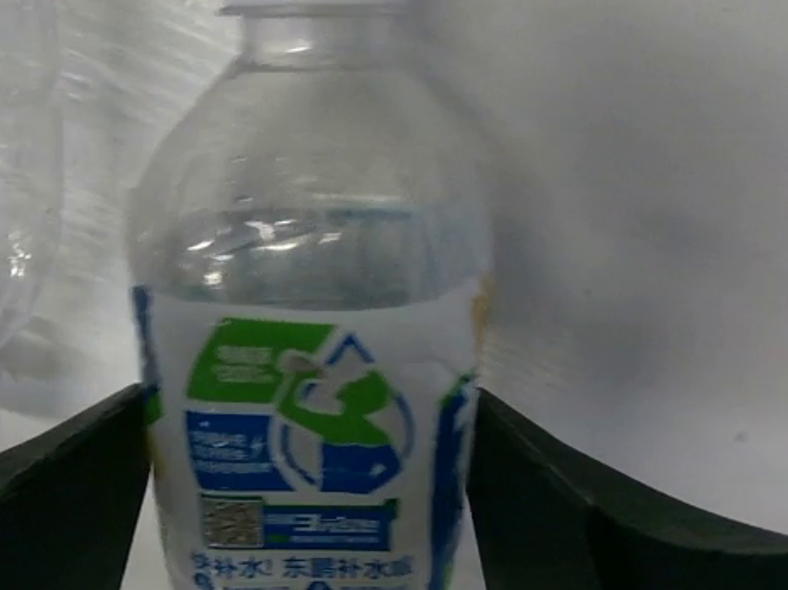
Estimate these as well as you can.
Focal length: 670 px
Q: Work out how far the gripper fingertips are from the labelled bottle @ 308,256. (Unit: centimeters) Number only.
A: 5.0
